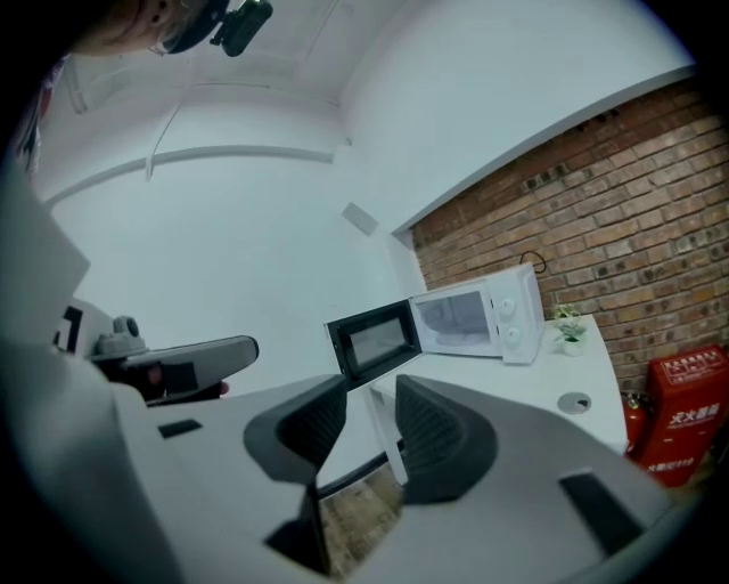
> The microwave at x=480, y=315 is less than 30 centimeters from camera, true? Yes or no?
no
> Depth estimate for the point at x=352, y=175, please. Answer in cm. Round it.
Maybe 101 centimeters.
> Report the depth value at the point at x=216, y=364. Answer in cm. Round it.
Roughly 12 centimeters.
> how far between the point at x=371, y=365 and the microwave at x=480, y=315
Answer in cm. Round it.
~54 centimeters
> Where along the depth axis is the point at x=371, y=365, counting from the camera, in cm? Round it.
58 centimeters or so.
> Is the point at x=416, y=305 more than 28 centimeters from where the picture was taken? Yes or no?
yes
